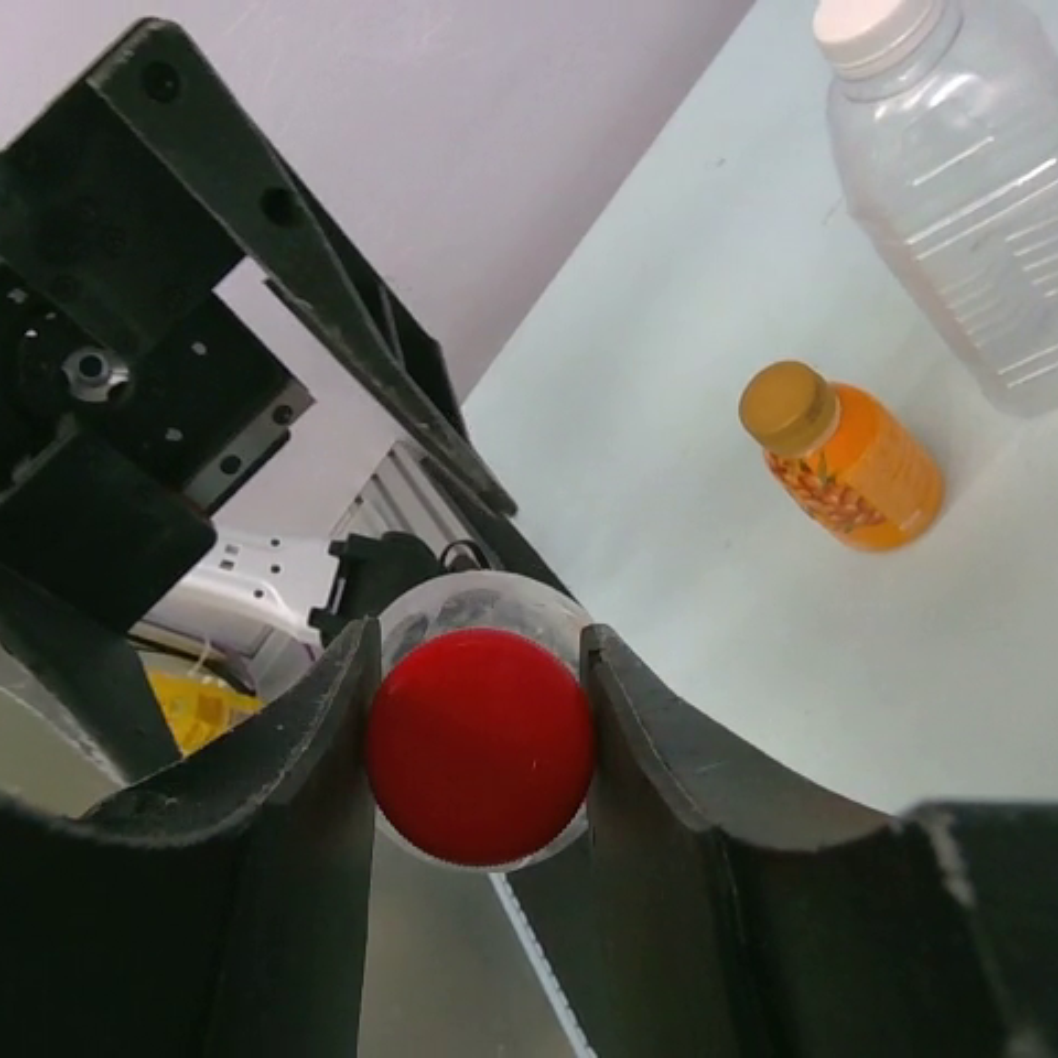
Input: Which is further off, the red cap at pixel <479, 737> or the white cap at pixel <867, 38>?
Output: The white cap is further away.
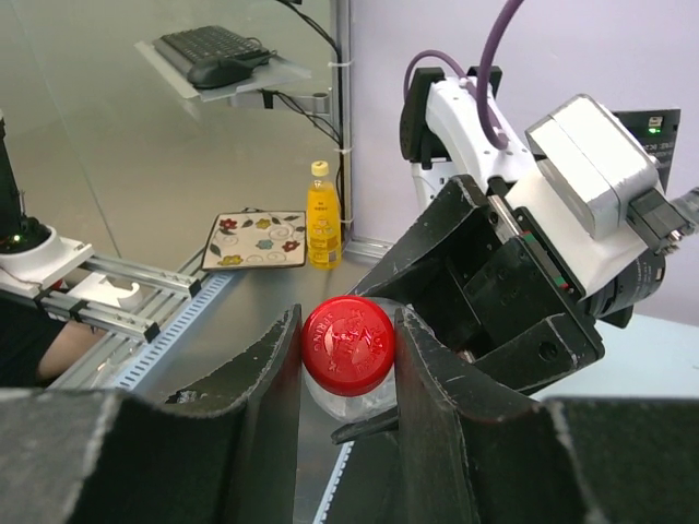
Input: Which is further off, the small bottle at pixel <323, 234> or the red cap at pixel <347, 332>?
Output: The small bottle is further away.
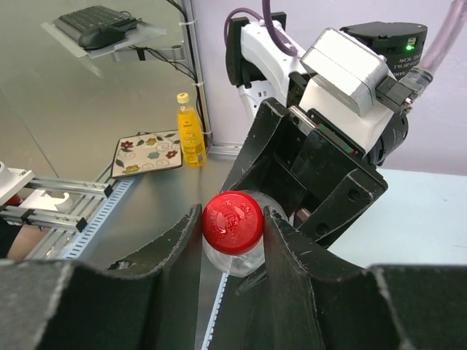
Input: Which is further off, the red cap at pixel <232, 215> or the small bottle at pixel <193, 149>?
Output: The small bottle is further away.
